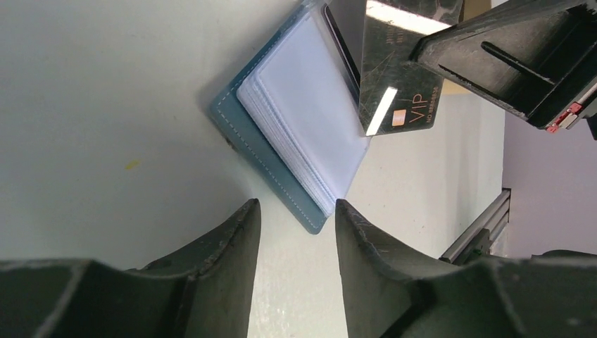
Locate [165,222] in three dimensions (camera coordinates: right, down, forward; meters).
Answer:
(-0.054, 0.021, 0.121)

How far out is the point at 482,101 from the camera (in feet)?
1.47

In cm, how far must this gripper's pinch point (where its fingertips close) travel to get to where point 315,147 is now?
3.7

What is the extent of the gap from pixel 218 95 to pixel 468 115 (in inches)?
14.96

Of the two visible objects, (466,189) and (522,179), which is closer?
(466,189)

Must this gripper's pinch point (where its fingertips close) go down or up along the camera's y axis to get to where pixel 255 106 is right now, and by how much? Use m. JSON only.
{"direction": "up", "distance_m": 0.046}

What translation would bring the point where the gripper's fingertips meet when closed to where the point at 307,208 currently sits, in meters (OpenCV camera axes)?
(0.006, 0.004, 0.024)

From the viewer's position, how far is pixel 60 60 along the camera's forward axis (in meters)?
0.09

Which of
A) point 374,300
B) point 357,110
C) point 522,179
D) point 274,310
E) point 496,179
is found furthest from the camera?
point 522,179

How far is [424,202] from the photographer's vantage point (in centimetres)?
31.4

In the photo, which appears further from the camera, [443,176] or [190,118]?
[443,176]

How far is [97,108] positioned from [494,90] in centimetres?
20.7

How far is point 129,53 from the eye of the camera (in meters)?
0.11

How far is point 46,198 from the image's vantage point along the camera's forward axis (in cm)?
9.4

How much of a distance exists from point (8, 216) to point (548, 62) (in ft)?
0.85

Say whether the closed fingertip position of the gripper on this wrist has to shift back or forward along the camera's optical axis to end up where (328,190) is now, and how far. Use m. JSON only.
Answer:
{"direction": "forward", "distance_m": 0.030}

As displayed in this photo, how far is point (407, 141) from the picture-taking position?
274 millimetres

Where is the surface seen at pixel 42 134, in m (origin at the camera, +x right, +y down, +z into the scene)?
(-0.079, -0.011, 0.092)

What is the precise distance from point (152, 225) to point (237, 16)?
0.10 m

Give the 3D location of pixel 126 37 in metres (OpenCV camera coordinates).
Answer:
(-0.062, -0.047, 0.106)

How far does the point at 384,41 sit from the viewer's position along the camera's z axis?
16.8 cm

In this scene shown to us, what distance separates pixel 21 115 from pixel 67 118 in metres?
0.01

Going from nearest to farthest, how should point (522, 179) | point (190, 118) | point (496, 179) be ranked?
1. point (190, 118)
2. point (496, 179)
3. point (522, 179)

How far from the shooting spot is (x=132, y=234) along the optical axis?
11.3cm

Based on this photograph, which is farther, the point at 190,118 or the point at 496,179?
the point at 496,179

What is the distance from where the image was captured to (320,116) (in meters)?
0.17

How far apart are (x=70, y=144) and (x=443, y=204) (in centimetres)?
36.0
